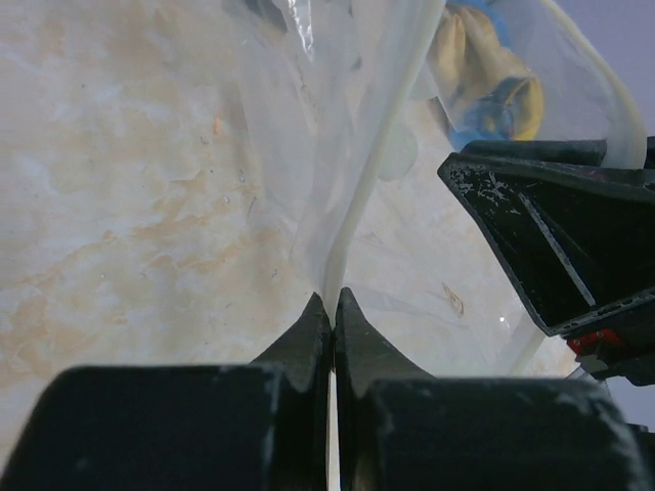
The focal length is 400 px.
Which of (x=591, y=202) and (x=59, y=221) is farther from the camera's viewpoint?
(x=59, y=221)

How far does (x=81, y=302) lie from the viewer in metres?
0.23

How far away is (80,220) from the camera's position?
0.24 m

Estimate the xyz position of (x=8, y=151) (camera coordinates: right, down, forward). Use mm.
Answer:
(-182, -53, 222)

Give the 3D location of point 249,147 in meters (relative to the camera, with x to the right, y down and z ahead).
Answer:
(-0.069, -0.081, 0.329)

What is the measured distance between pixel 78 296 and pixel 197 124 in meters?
0.15

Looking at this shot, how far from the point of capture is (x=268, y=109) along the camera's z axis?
13.84 inches

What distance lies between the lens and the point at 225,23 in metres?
0.34

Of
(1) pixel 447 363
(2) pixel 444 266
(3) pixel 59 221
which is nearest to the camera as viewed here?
(3) pixel 59 221

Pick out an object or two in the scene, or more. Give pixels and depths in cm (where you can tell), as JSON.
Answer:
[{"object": "cloth", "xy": [491, 72], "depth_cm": 49.8}, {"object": "zipper", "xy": [368, 173]}]

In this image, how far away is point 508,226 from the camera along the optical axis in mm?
159

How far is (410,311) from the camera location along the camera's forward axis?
0.42 metres

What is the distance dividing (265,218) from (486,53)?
0.38 meters

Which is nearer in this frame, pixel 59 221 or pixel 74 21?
pixel 59 221

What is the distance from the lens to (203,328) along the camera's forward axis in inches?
10.65

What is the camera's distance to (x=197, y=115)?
304mm

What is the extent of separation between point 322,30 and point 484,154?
0.30 metres

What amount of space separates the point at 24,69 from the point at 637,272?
325 mm
